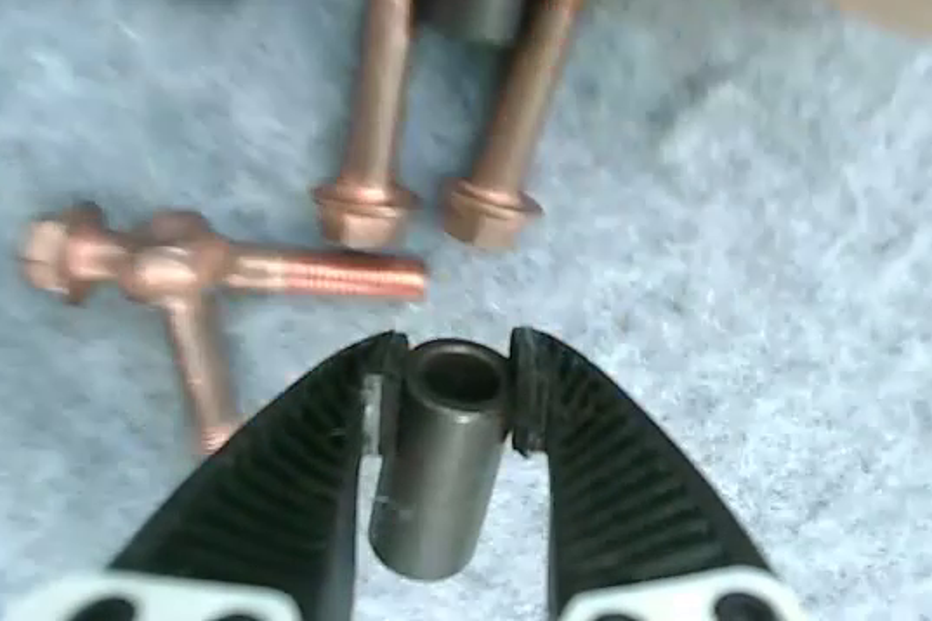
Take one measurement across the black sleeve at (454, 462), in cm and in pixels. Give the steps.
True span ≈ 1.8 cm
Edges: (380, 450), (496, 469)
Apparent span = √((496 - 380)² + (469 - 450)²) = 118 px
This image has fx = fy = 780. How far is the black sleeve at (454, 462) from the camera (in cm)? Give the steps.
Distance from the camera = focal length · true span / apparent span = 780 · 1.8 / 118 = 11.9 cm
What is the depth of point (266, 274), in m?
0.15
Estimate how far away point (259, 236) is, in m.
0.16
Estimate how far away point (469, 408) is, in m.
0.11
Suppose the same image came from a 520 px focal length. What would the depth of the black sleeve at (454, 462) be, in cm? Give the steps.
Distance from the camera = focal length · true span / apparent span = 520 · 1.8 / 118 = 7.9 cm
